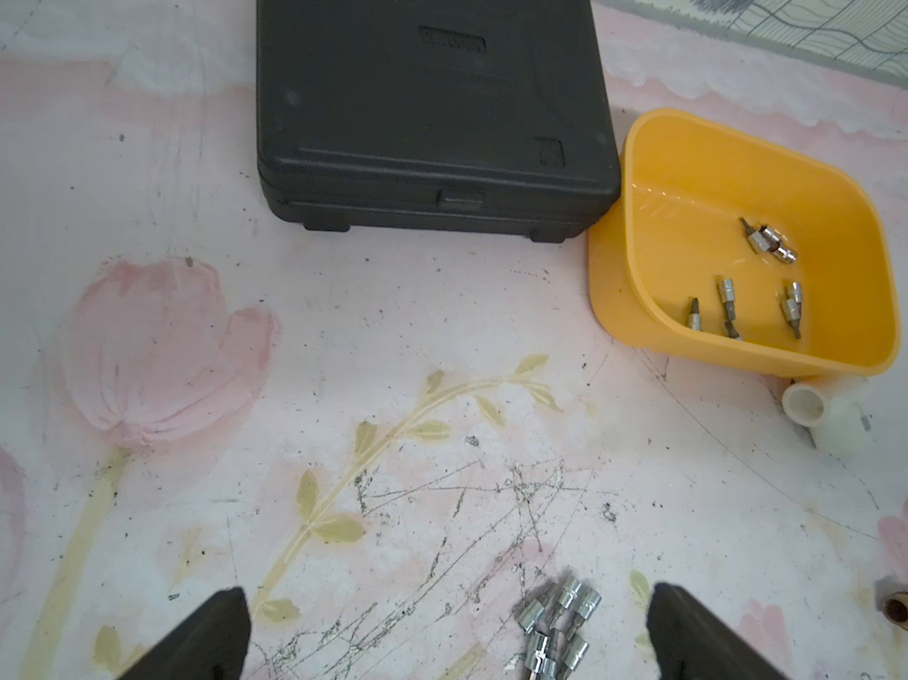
lateral correction for the shallow yellow plastic storage box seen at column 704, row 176	Right: 21 centimetres.
left/right shift for the black tool case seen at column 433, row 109	Left: 1 centimetre.
depth at the shallow yellow plastic storage box	36 centimetres.
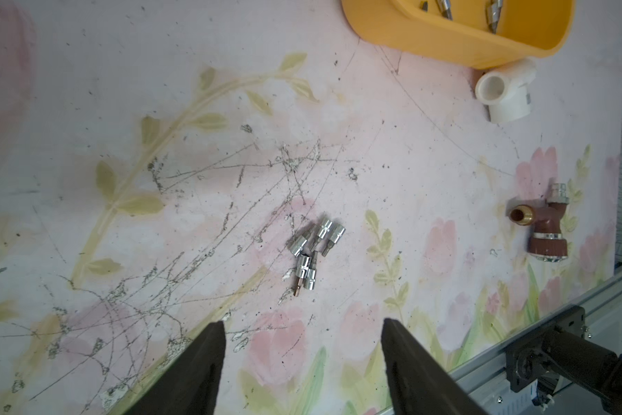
lateral correction for the brown tap seen at column 547, row 246	Right: 34 centimetres.
depth at the brown tap seen at column 547, row 246	33 centimetres.
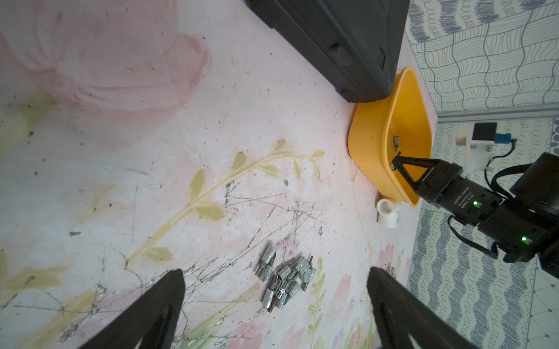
lateral correction for the black case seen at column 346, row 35	Right: 7 centimetres.
depth at the black case	19 centimetres.
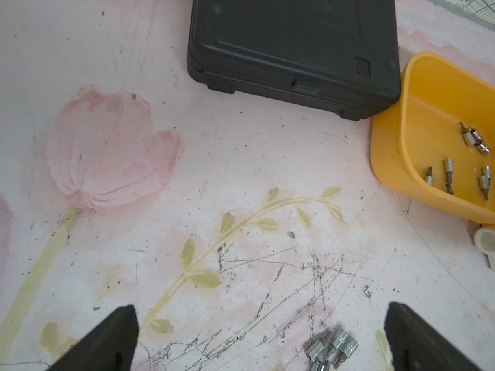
lateral correction for the black tool case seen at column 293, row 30	Right: 3 centimetres.
depth at the black tool case	26 centimetres.
